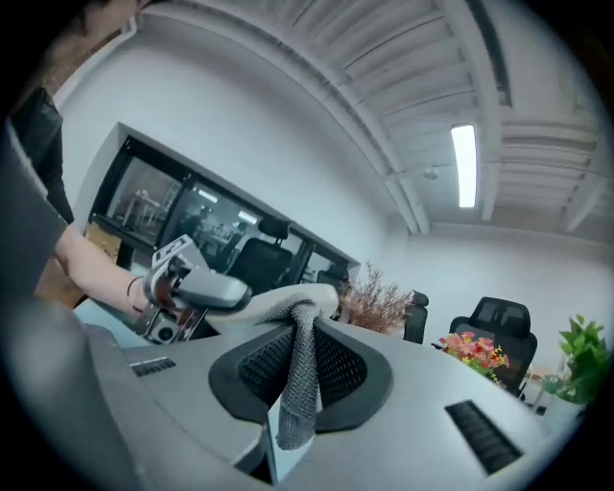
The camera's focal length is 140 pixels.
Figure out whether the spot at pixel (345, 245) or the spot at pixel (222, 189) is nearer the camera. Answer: the spot at pixel (222, 189)
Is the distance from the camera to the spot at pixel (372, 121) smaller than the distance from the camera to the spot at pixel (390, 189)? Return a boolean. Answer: true
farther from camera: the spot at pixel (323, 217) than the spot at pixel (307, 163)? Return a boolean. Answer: true
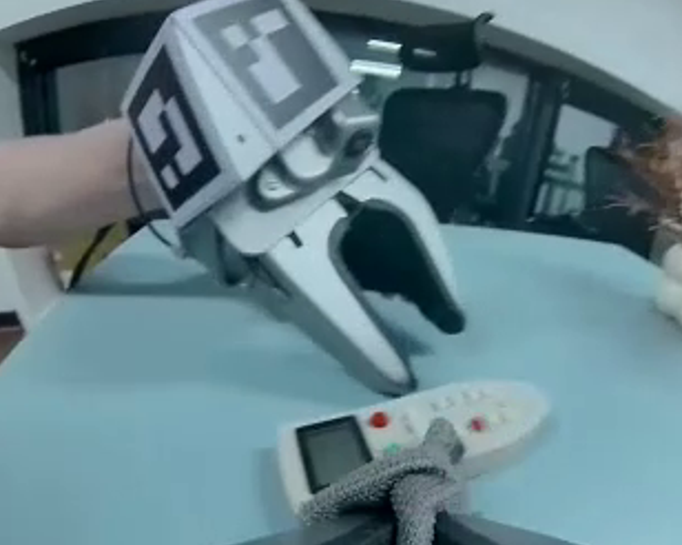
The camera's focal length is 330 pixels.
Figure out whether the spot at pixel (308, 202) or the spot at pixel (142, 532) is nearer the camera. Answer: the spot at pixel (142, 532)
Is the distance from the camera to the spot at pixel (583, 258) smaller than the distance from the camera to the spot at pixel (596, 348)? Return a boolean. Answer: false
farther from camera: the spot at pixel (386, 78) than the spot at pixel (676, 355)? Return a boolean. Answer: true
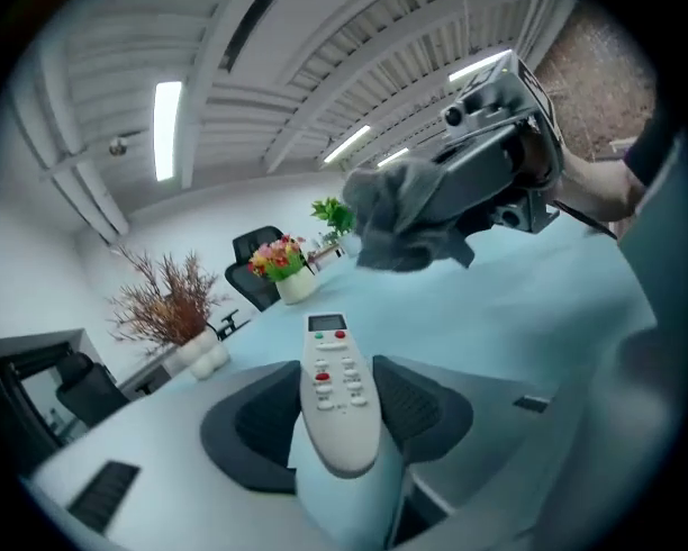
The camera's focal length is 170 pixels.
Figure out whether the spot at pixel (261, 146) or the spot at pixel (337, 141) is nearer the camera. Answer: the spot at pixel (261, 146)
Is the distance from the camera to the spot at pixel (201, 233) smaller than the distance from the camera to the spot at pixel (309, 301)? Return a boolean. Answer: false
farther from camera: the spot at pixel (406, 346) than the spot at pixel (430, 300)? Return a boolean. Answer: false
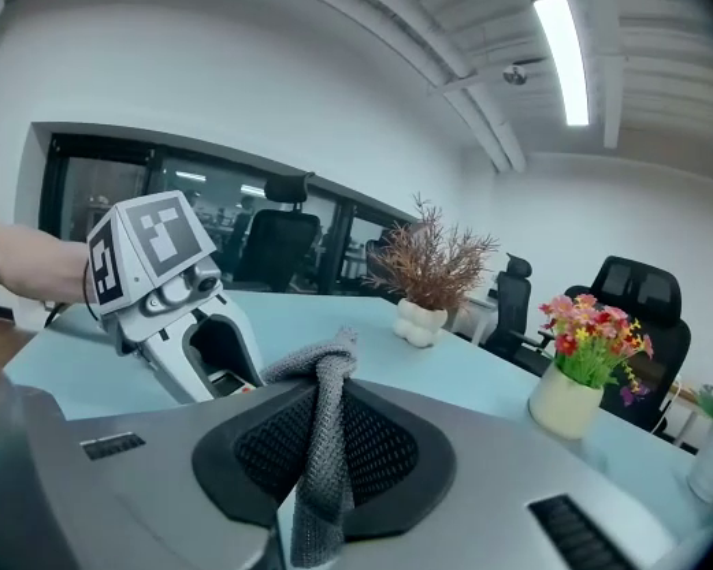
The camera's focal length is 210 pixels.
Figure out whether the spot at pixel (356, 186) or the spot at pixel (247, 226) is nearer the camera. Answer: the spot at pixel (247, 226)
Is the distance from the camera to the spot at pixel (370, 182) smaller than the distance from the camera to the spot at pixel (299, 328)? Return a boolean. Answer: false
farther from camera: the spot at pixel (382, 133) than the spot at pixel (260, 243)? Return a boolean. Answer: true
